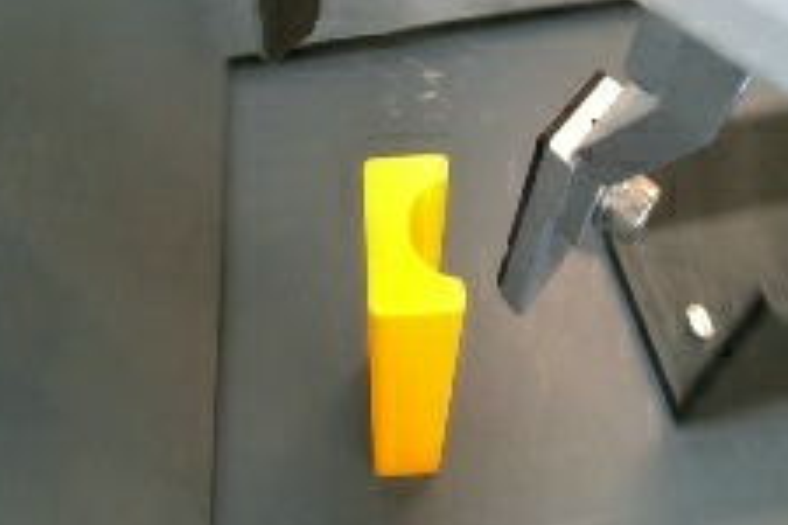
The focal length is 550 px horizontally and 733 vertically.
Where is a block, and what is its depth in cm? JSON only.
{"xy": [415, 313], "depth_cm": 16.2}
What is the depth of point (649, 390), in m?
0.255
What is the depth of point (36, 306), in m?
0.206
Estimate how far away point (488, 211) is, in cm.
30.7
